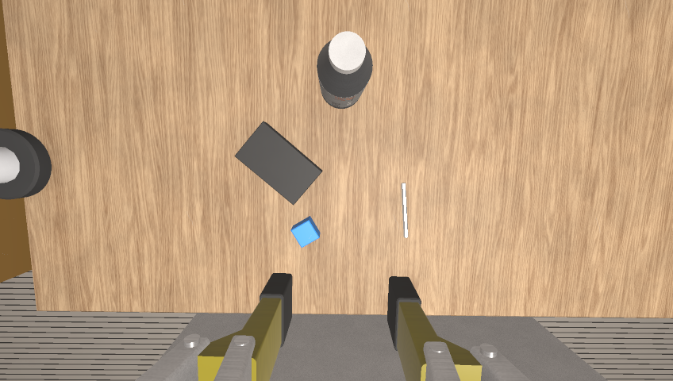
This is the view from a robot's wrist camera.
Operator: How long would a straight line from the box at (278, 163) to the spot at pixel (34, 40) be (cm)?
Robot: Estimated: 34.2 cm.
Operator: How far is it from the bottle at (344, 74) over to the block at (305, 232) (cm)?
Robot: They're about 20.7 cm apart.
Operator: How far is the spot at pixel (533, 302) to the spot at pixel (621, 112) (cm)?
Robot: Estimated: 28.2 cm.
